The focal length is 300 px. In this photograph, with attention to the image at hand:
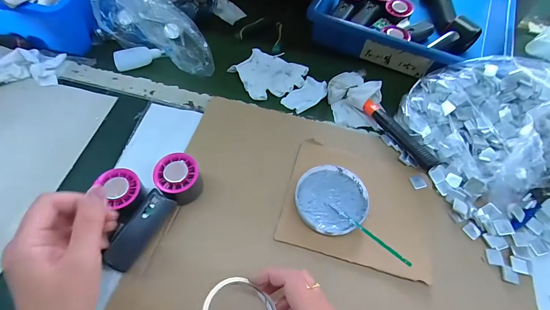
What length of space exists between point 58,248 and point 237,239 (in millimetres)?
206

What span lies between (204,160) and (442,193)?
0.36 m

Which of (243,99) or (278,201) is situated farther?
(243,99)

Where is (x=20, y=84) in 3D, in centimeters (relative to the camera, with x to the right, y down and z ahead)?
(-44.1, -12.1, 52.1)

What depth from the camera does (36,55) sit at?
1.780 feet

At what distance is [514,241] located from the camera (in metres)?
0.41

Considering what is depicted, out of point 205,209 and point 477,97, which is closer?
point 205,209

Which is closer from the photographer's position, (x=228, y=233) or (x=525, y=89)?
(x=228, y=233)

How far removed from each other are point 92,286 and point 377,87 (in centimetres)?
49.7

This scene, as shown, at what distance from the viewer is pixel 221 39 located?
0.63 metres

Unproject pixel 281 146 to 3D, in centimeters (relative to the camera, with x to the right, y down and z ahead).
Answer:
(1.0, -1.3, 47.0)

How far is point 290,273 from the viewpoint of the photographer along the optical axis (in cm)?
30.4

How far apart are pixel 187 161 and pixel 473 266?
406mm

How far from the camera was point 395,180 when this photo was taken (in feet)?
1.53

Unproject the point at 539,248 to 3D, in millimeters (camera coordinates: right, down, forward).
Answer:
(367, 130, 418)

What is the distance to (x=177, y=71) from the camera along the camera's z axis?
572mm

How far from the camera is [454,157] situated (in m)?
0.46

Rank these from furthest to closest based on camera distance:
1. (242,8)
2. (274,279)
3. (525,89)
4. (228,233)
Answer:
1. (242,8)
2. (525,89)
3. (228,233)
4. (274,279)

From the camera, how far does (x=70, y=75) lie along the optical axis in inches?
21.25

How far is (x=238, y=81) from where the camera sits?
22.16 inches

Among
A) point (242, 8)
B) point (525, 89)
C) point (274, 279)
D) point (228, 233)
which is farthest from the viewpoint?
point (242, 8)

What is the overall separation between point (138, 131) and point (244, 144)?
17.6cm

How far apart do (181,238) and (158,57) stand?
361 millimetres
